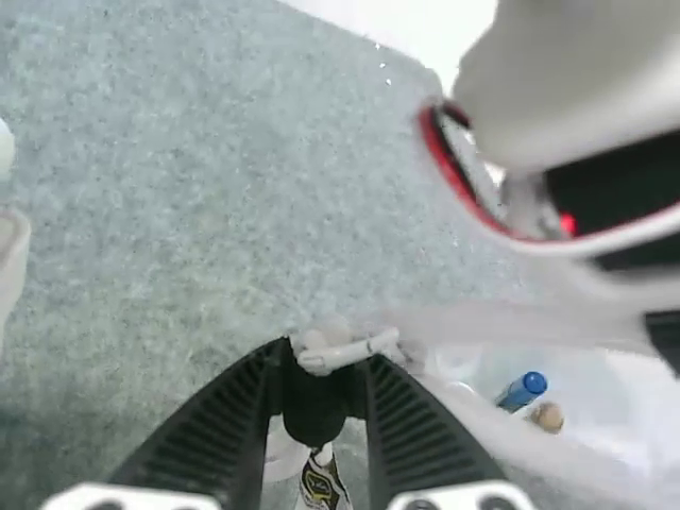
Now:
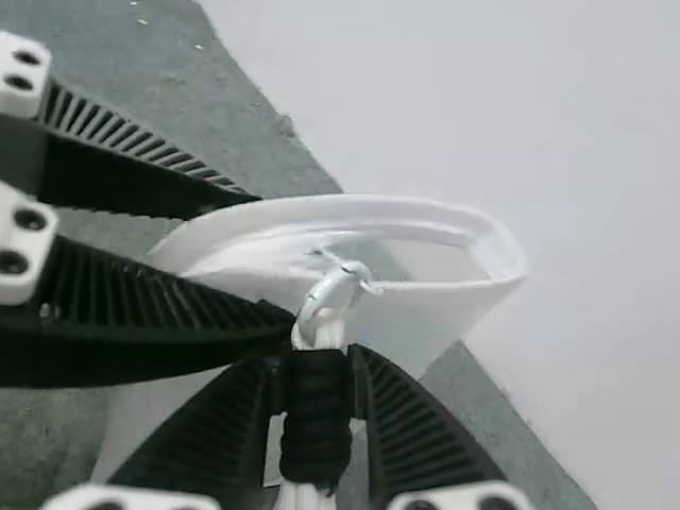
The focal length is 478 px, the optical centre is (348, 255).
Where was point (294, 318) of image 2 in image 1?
moved
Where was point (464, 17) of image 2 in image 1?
out of view
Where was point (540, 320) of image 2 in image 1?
out of view
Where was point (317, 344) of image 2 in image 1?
moved
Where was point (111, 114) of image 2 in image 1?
moved
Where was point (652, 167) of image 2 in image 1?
out of view
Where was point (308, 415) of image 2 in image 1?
moved
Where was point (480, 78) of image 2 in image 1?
out of view
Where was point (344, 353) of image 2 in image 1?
moved
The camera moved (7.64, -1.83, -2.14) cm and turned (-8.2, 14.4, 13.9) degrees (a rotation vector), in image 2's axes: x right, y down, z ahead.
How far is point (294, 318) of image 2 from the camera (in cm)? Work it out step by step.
Match in image 1: it moved, so can't triangulate
Estimated depth: about 12.9 cm
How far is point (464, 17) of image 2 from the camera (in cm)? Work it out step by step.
Match in image 1: out of view, so can't triangulate
Estimated depth: about 45.0 cm
